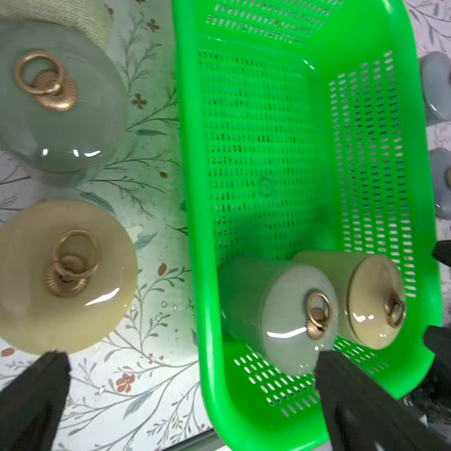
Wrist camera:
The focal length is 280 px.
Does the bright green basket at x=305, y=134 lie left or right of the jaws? right
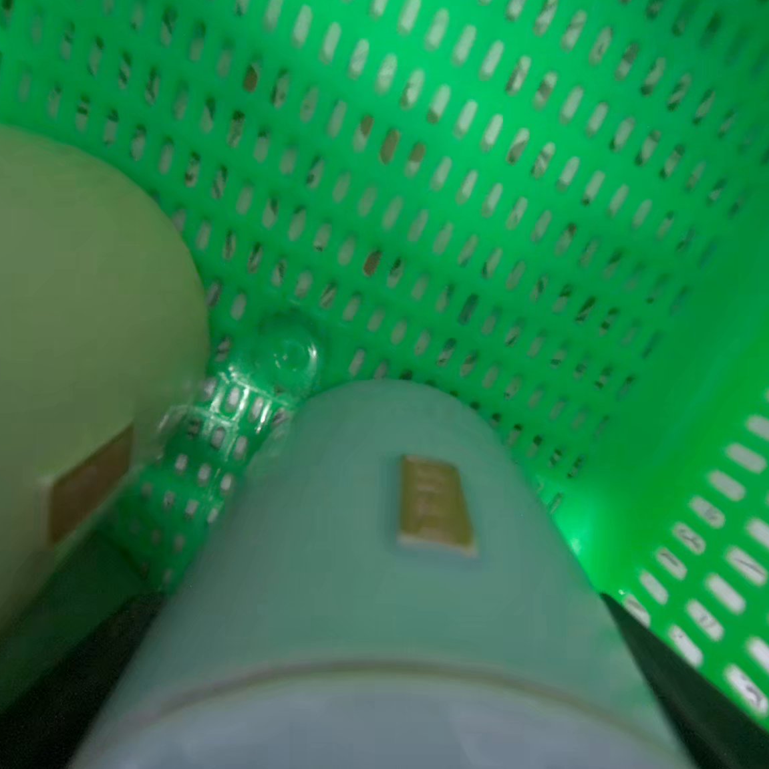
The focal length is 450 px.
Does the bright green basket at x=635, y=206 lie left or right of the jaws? right
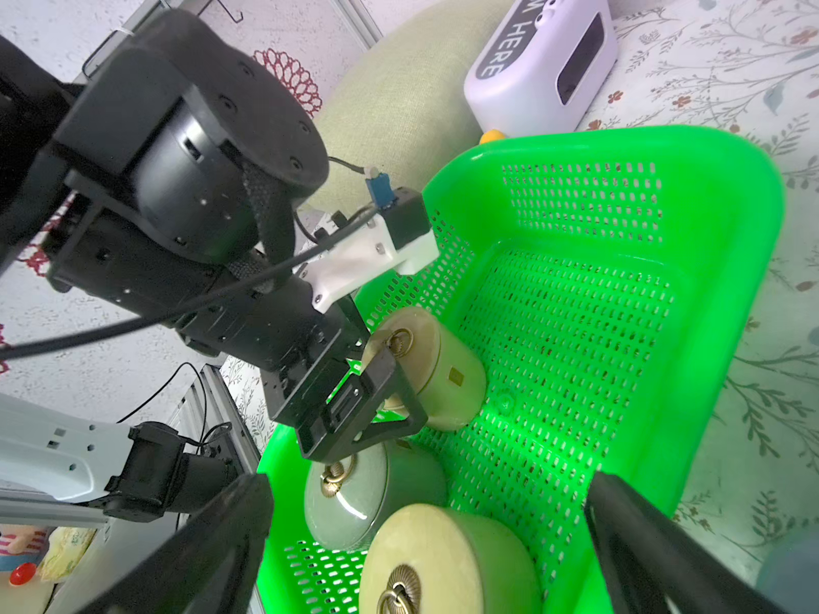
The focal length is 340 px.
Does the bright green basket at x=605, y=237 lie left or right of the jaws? right
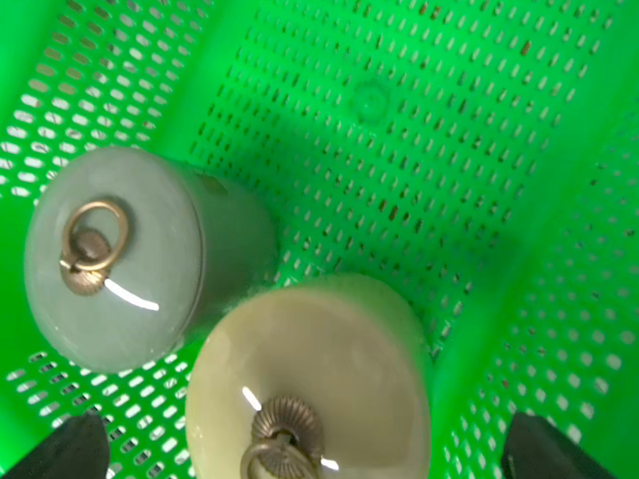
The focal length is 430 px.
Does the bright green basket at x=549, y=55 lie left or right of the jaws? right
